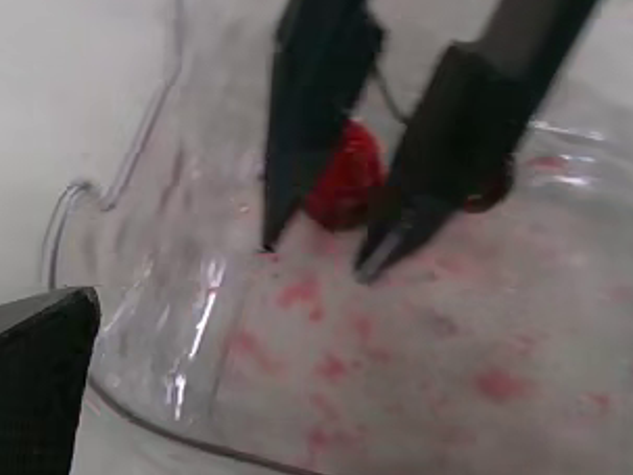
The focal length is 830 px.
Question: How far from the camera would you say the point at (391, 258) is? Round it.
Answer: about 24 cm

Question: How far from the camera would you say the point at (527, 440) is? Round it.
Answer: about 21 cm

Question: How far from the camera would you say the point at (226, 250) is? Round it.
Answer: about 24 cm

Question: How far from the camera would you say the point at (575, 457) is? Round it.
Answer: about 21 cm

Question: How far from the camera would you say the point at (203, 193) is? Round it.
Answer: about 25 cm

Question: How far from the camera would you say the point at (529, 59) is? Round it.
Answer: about 16 cm

